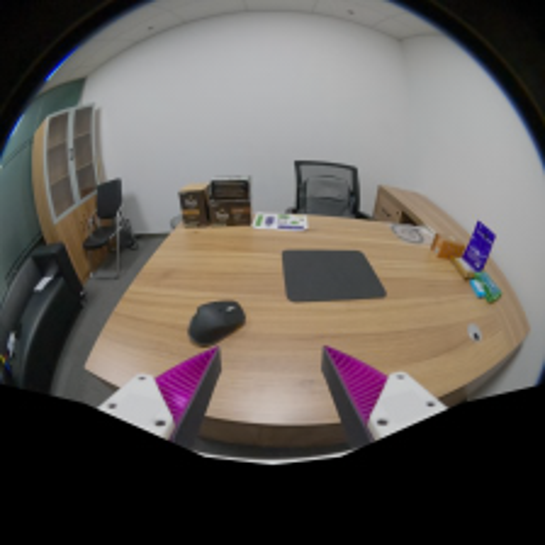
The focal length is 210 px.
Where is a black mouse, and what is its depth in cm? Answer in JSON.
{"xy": [217, 319], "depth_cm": 37.1}
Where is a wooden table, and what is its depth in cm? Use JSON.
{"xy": [293, 329], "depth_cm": 40.6}
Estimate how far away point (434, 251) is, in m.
0.66
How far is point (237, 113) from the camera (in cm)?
141.6
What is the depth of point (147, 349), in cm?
34.7
